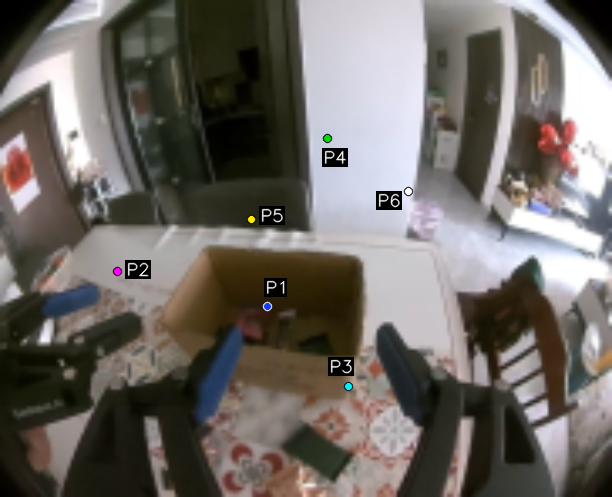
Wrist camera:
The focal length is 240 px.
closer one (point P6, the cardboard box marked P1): The cardboard box marked P1
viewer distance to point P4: 110.1 cm
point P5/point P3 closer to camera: Point P3
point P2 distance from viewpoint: 54.2 cm
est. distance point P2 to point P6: 140.5 cm
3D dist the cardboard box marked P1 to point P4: 102.0 cm
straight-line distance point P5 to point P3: 51.5 cm
